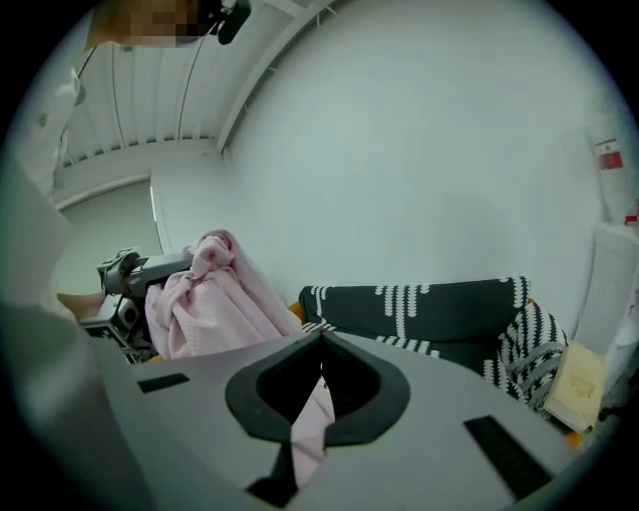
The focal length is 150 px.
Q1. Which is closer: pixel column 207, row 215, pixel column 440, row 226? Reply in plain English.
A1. Pretty sure it's pixel column 440, row 226.

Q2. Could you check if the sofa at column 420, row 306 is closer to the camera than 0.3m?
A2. no

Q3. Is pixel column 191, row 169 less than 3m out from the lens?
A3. yes

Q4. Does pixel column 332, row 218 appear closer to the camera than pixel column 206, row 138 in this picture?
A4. yes

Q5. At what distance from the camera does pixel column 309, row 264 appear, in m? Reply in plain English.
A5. I'd estimate 1.238m.

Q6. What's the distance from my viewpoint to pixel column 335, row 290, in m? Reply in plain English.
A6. Somewhere near 1.106m.

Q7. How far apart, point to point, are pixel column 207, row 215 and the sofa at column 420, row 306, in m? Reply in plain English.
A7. Best guess: 2.214m.

